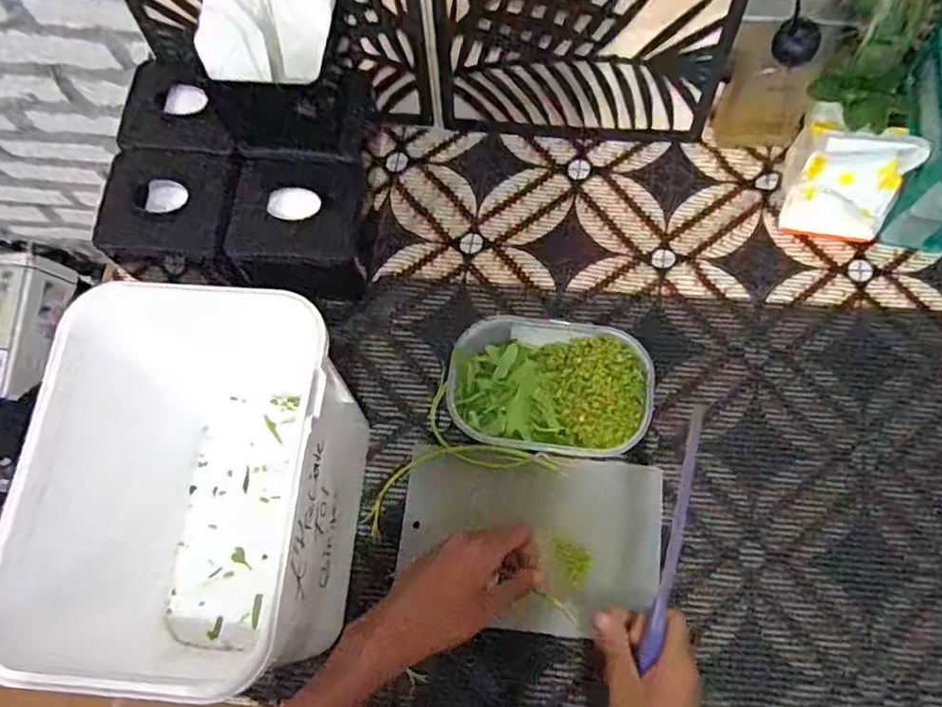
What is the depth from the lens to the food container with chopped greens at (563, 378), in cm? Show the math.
Edges: (446, 376), (653, 402)
True size across the view ≈ 20.7 cm
Size in pixels = √((653 - 446)² + (402 - 376)²) = 209 px
Focal length ≈ 610 px
Distance from the camera = focal length · true size / size in pixels = 610 · 20.7 / 209 = 60.4 cm
